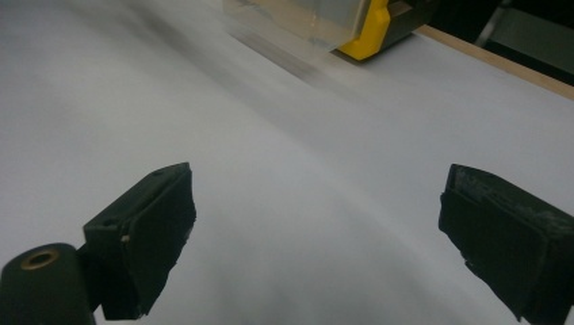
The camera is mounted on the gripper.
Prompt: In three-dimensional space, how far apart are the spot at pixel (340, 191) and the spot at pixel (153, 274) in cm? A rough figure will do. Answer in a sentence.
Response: It comes to 14cm.

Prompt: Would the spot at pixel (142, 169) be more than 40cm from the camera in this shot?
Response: Nope.

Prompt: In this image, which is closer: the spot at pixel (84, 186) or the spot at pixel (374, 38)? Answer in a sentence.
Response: The nearer one is the spot at pixel (84, 186).

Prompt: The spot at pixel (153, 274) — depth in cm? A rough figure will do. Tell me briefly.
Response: 7cm or so.

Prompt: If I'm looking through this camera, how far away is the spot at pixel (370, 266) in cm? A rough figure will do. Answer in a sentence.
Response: It's roughly 16cm from the lens.

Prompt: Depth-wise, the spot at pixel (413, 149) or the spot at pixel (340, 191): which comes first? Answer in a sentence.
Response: The spot at pixel (340, 191) is closer.

